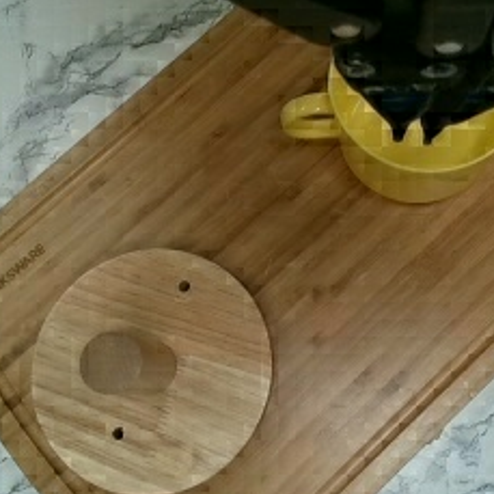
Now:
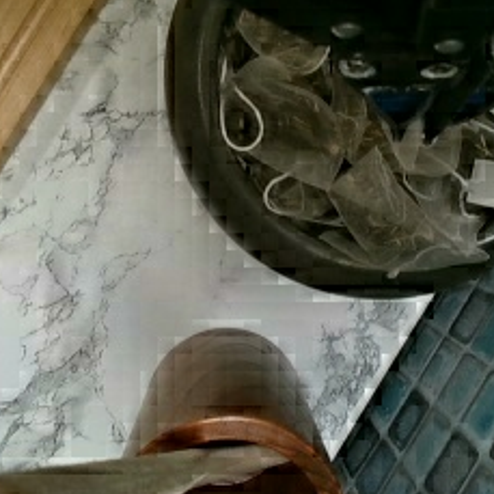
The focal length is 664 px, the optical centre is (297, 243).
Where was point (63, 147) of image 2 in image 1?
out of view
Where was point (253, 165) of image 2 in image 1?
out of view
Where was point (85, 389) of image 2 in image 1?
out of view
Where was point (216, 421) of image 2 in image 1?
out of view
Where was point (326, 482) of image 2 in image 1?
out of view
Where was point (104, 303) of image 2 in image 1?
out of view
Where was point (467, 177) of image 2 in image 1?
out of view
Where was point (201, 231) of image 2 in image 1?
out of view
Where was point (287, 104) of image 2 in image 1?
out of view
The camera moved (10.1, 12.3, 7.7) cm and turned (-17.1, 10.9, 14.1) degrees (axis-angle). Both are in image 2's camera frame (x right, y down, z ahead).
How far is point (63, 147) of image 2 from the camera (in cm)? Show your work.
In image 1: out of view, so can't triangulate
Depth ≈ 35.6 cm
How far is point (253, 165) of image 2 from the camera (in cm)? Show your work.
In image 1: out of view, so can't triangulate
Depth ≈ 22.7 cm
